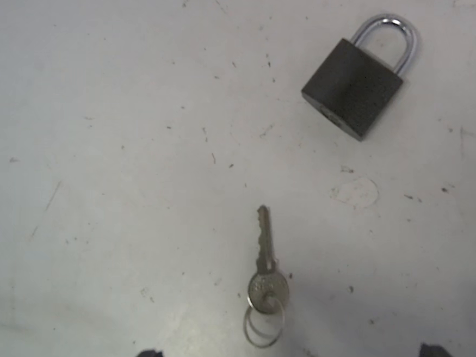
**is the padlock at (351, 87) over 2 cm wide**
yes

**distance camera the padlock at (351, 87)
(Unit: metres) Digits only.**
0.148

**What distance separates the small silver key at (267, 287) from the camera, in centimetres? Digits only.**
14.8

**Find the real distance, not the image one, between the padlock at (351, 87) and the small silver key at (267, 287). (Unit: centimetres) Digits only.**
8.2

